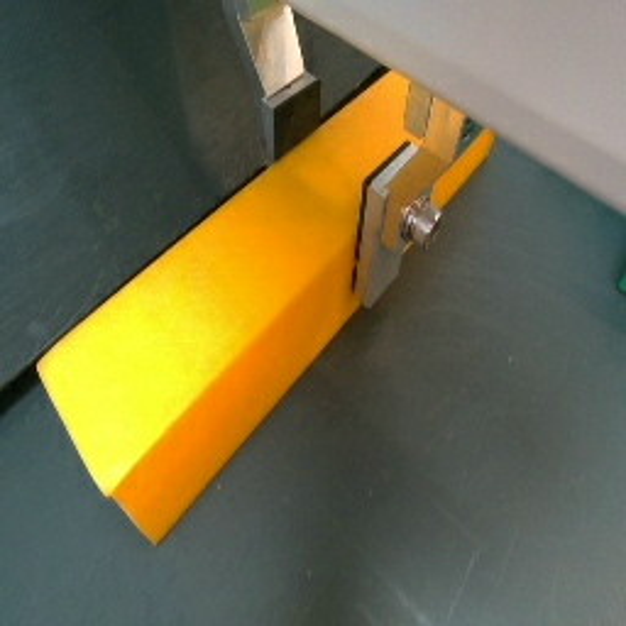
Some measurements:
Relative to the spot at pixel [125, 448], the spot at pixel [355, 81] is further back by 0.134 meters.
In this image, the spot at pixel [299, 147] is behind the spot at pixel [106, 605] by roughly 0.031 meters.
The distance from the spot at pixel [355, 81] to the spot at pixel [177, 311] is 0.167 meters.
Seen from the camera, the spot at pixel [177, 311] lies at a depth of 0.104 meters.
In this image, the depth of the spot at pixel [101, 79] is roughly 0.149 meters.
